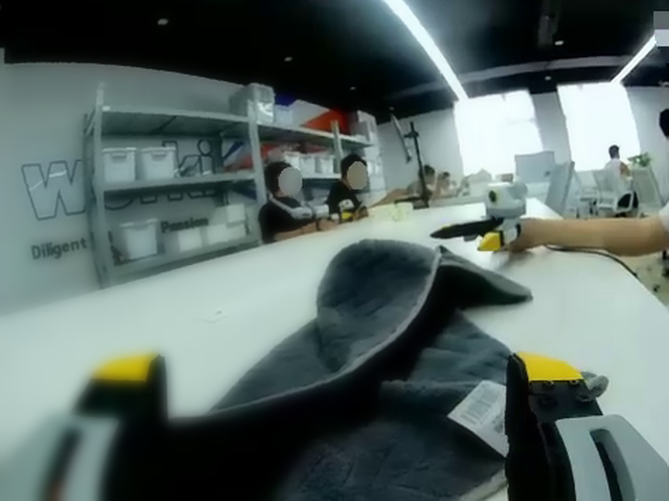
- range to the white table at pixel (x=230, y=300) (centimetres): 51.5
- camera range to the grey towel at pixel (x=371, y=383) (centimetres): 17.6
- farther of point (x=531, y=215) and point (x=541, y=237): point (x=531, y=215)
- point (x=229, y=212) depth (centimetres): 248.4
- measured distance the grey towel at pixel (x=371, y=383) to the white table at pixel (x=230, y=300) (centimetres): 39.9
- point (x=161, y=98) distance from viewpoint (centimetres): 233.7
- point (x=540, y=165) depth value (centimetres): 412.0
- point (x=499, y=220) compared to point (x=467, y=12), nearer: point (x=499, y=220)
